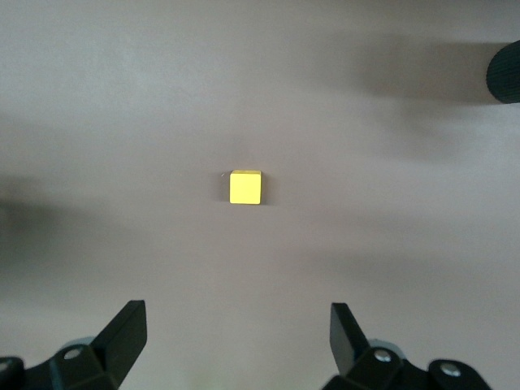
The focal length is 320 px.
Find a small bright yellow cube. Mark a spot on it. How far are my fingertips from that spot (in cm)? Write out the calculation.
Where the fingertips would meet: pixel (241, 310), depth ~ 16.4 cm
Small bright yellow cube: pixel (244, 182), depth ~ 51.0 cm
Forward = object depth - fingertip depth = 51.0 - 16.4 = 34.6 cm
Right of the fingertips ~ -1.7 cm
Down from the fingertips ~ -8.2 cm
Straight-line distance = sqrt(forward**2 + right**2 + down**2) = sqrt(34.6**2 + (-1.7)**2 + (-8.2)**2) = 35.6 cm
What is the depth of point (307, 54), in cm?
51.9
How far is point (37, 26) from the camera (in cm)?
51.9
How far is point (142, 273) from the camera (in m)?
0.603
